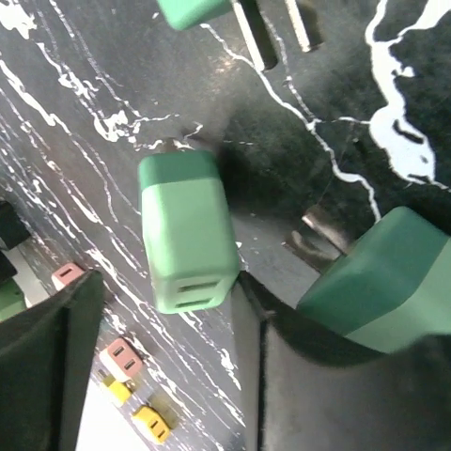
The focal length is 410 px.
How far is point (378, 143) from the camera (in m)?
0.10
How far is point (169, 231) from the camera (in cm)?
12.4
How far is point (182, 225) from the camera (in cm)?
12.5
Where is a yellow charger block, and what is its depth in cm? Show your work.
Position in the image: (123, 394)
Edges: (105, 379), (126, 400)
Size in pixels = √((126 − 105)² + (400 − 379)²) = 30 px
Actual size ≈ 4.5 cm
Depth = focal length × actual size / size in pixels = 410 × 4.5 / 30 = 61.5 cm
